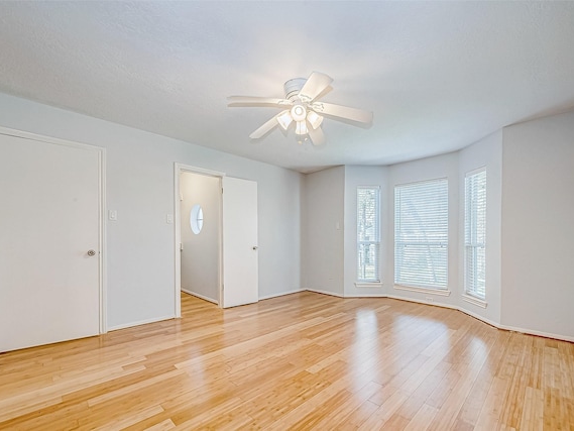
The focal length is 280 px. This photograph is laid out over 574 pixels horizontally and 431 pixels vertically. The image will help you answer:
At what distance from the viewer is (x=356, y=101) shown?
2.64m

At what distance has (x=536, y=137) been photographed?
3077 mm

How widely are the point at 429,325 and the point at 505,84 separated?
2751mm

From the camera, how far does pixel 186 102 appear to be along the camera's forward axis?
2.78 m

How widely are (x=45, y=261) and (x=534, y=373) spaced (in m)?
4.60

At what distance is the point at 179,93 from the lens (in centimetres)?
260

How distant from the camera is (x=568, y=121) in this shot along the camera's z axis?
9.50 ft

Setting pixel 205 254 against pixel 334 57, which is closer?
pixel 334 57

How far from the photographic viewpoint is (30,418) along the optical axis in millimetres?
1796

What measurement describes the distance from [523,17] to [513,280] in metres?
2.80

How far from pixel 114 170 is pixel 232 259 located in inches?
81.6

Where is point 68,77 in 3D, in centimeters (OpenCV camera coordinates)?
(-181, -115, 239)

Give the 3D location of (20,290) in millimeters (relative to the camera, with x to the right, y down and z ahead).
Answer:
(-2552, 717, 2780)

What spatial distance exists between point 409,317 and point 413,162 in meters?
2.58

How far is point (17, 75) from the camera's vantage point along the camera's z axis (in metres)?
2.38

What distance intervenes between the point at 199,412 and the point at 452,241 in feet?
13.4

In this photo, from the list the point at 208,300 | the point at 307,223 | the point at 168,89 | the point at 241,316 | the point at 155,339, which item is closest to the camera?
the point at 168,89

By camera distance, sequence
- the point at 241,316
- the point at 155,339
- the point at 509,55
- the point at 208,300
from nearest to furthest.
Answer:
the point at 509,55
the point at 155,339
the point at 241,316
the point at 208,300

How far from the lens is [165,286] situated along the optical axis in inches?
148

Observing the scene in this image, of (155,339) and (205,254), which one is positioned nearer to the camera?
(155,339)

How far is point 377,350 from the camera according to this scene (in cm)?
273

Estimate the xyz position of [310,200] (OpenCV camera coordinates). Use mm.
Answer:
(493, -315, 5794)
